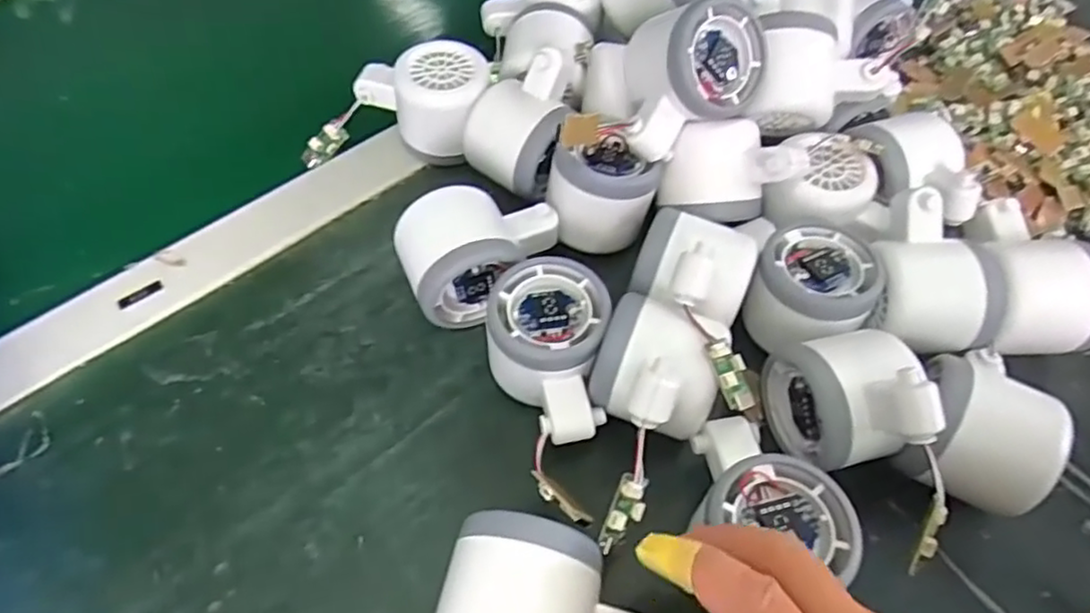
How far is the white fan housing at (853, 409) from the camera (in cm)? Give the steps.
Edges: (767, 422), (935, 383)
Physical span ≈ 7.8 cm
Apparent span = √((935 - 767)² + (422 - 383)²) = 172 px
Focal length ≈ 680 px
Depth = focal length · physical span / apparent span = 680 · 7.8 / 172 = 30.8 cm
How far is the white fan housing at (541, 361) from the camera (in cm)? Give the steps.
Edges: (564, 258), (555, 444)
Physical span ≈ 9.0 cm
Apparent span = √((564 - 555)² + (444 - 258)²) = 186 px
Depth = focal length · physical span / apparent span = 680 · 9.0 / 186 = 32.9 cm
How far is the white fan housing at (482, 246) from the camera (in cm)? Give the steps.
Edges: (392, 239), (557, 239)
Physical span ≈ 8.9 cm
Apparent span = 557 - 392 = 165 px
Depth = focal length · physical span / apparent span = 680 · 8.9 / 165 = 36.7 cm
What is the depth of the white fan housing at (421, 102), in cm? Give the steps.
Edges: (353, 83), (490, 83)
Physical span ≈ 8.6 cm
Apparent span = 490 - 353 = 137 px
Depth = focal length · physical span / apparent span = 680 · 8.6 / 137 = 42.7 cm
